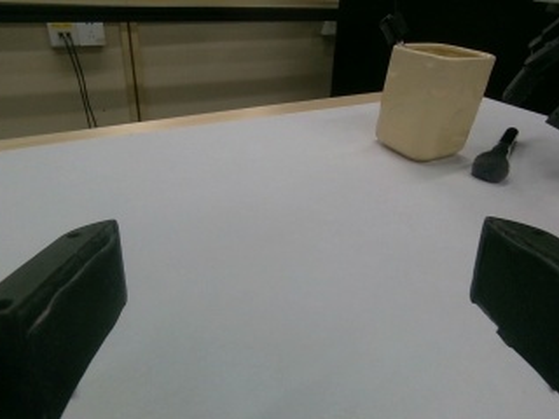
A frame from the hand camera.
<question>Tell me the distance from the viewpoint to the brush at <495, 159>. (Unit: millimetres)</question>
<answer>388</answer>
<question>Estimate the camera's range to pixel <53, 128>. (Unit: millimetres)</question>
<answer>1321</answer>
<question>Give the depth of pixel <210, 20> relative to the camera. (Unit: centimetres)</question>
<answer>108.7</answer>
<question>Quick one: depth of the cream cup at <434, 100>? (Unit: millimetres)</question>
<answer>380</answer>
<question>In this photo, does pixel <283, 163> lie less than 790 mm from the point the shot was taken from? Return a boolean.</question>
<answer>true</answer>
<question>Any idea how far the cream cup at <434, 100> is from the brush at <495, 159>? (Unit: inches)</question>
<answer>3.4</answer>
